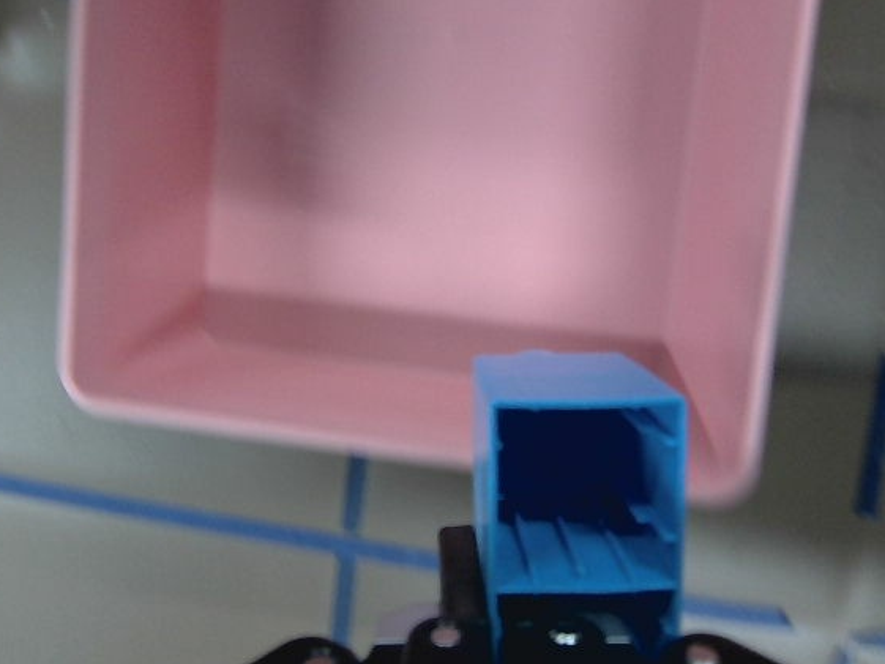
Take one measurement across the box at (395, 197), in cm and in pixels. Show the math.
Physical size: about 24.9 cm
Opposite edges: (65, 183), (789, 215)
Apparent size = sqrt((789 - 65)^2 + (215 - 183)^2) = 725 px
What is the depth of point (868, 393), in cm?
33.6
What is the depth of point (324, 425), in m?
0.265
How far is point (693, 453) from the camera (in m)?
0.260
